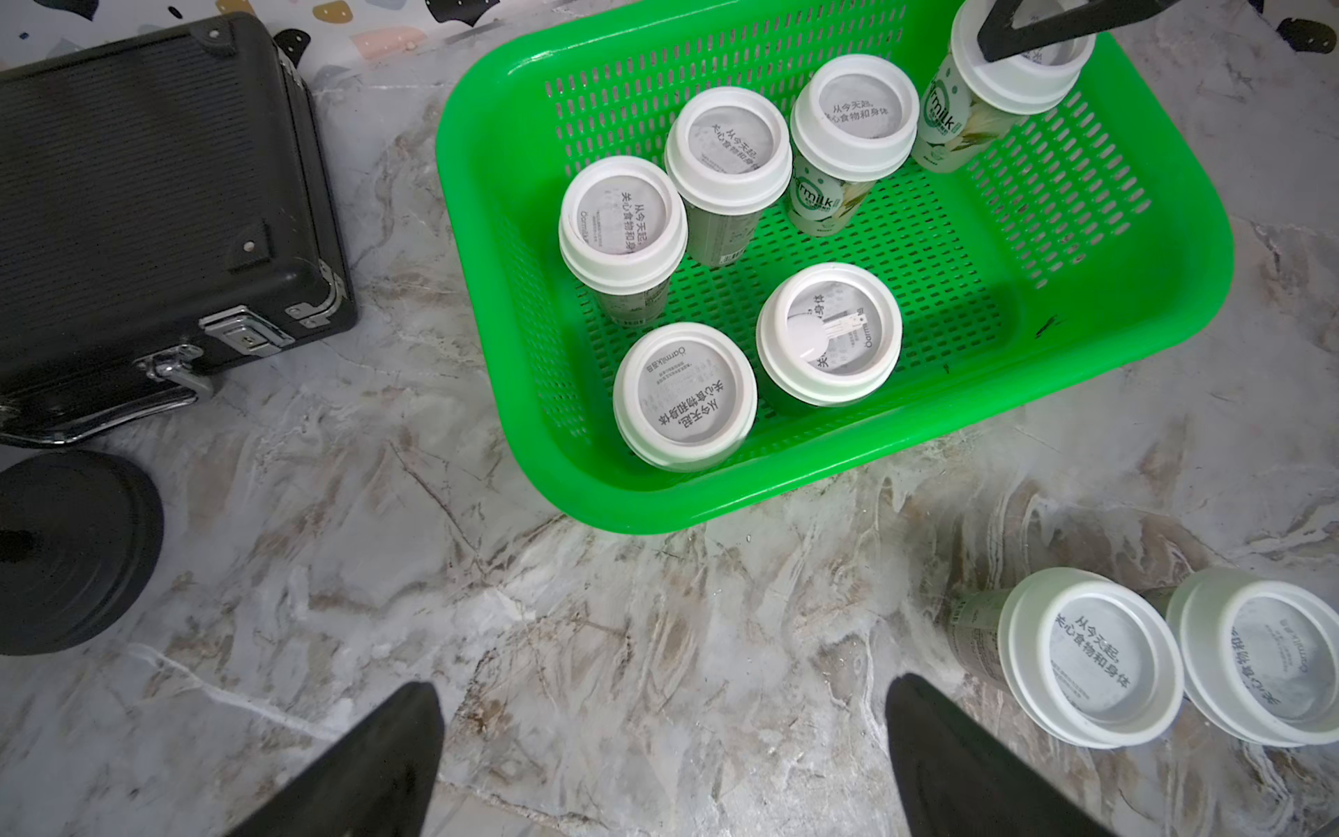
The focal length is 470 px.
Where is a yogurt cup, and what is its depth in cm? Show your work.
Location: (625, 219)
Endpoints: (597, 298), (646, 161)
Size in the image = √((646 − 597)² + (298 − 161)²) = 145 px
True size ≈ 7.3 cm
Depth = focal length × true size ÷ size in the image = 470 × 7.3 ÷ 145 = 23.7 cm
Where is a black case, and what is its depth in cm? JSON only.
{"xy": [174, 268], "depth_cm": 26.3}
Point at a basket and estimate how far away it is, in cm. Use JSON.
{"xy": [1053, 259], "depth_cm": 29.5}
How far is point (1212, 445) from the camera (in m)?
0.307
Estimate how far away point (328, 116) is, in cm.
36.4
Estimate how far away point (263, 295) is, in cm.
26.5
